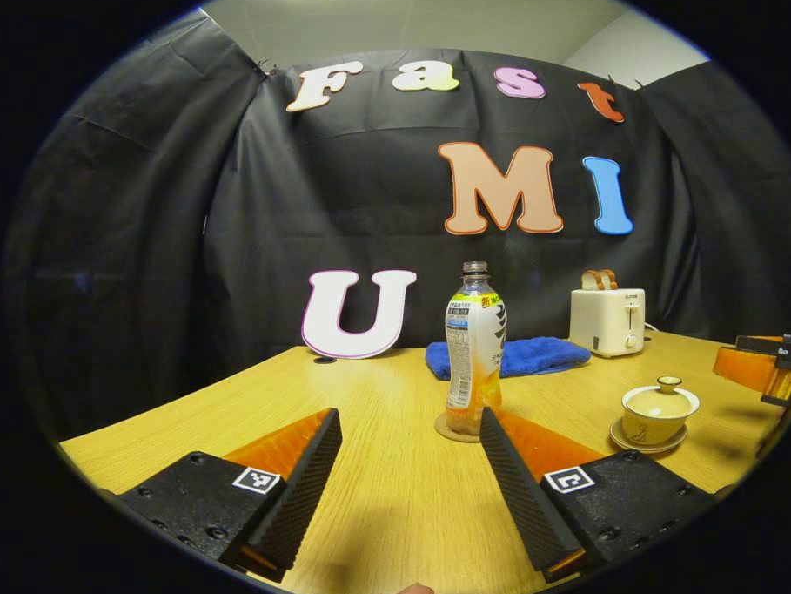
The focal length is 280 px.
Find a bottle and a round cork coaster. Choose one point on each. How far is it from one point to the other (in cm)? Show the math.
Bottle: at (476, 318), depth ≈ 25.3 cm
Round cork coaster: at (445, 431), depth ≈ 27.1 cm
Gap in the image plane ≈ 14.9 cm
Depth gap = 27.1 − 25.3 = 1.8 cm
Distance = √(gap in the image plane² + depth gap²) = √(14.9² + 1.8²) = 15.0 cm
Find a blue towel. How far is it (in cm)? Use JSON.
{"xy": [541, 354], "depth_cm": 49.4}
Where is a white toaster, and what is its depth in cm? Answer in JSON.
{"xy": [607, 311], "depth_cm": 48.6}
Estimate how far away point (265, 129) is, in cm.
71.4
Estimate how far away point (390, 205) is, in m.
0.760
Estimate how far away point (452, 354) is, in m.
0.275
